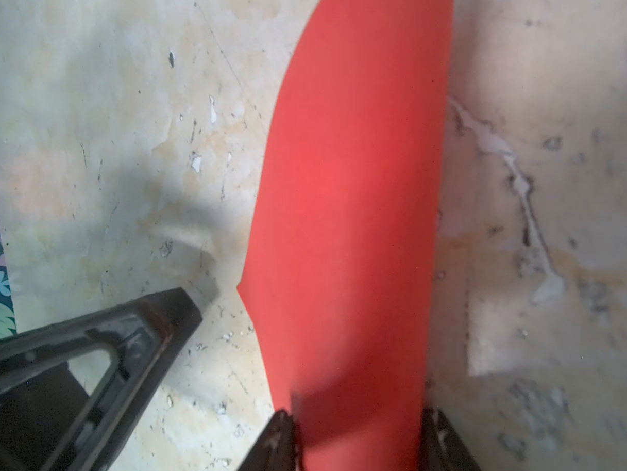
So how far away from us is point (455, 384) in this picture? A rough figure will do. Tell me briefly. The z-distance from the camera to point (455, 384) is 8 cm.
How much distance lies between point (213, 380) and point (470, 401), point to point? A rough figure will do. Tell me briefly. A string stretched from point (213, 380) to point (470, 401) would measure 12 cm.
how far is it point (455, 384) to point (568, 157)
A rough figure will do. Tell me briefly. The distance of point (455, 384) from point (568, 157) is about 6 cm.
Compute the depth of point (492, 82) in camera coordinates. A rough figure will do. Tell me briefly. The distance from the camera to point (492, 82) is 7 cm.
Of the two, point (402, 409) and point (148, 77), which is closest to the camera? Tell me briefly. Of point (402, 409) and point (148, 77), the one in front from the camera's view is point (402, 409).
At what distance from the camera does point (568, 157) appear? A rough figure will do. Tell me briefly. Point (568, 157) sits 6 cm from the camera.
Point (470, 401) vs point (213, 380), which is nearer the lens? Tell me briefly. In the depth comparison of point (470, 401) and point (213, 380), the closer one is point (470, 401).
distance point (402, 409) and point (492, 82)
A rough figure will do. Tell me briefly. Point (402, 409) and point (492, 82) sit about 7 cm from each other.
